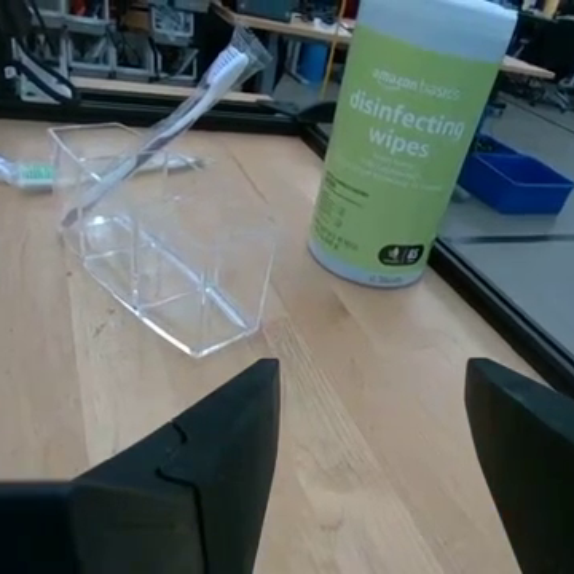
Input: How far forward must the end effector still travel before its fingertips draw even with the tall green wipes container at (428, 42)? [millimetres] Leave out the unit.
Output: 255
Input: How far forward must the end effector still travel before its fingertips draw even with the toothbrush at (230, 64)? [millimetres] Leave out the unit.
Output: 267
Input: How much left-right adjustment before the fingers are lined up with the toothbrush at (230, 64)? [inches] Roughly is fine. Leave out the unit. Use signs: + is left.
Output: 3
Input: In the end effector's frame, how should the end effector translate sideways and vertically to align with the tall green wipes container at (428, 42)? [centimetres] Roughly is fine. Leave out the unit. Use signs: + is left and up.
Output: (-5, 9)
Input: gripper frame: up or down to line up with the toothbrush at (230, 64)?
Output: up
